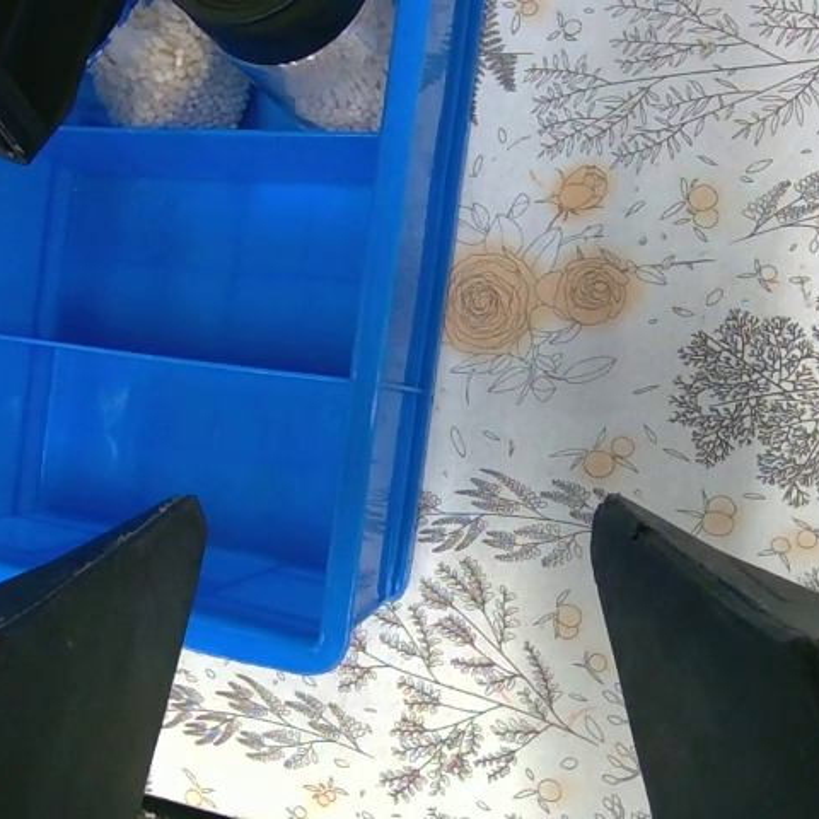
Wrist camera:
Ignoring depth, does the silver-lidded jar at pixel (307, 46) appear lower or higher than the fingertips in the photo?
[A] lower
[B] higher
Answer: [B]
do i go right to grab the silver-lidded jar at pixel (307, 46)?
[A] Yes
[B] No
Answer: [B]
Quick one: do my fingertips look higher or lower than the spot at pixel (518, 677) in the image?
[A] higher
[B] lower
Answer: [A]
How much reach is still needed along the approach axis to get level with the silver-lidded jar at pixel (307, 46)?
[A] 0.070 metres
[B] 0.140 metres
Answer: [B]
